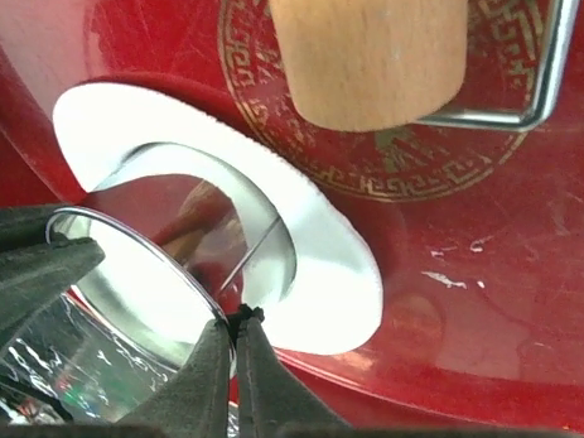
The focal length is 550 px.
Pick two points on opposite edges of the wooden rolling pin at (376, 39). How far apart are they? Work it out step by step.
Real size ≈ 2.9 cm
Opposite edges: (279, 39), (466, 39)
Size in pixels = 466 - 279 = 187 px
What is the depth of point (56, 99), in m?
0.17
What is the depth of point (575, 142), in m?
0.11
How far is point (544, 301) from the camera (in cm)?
14.0
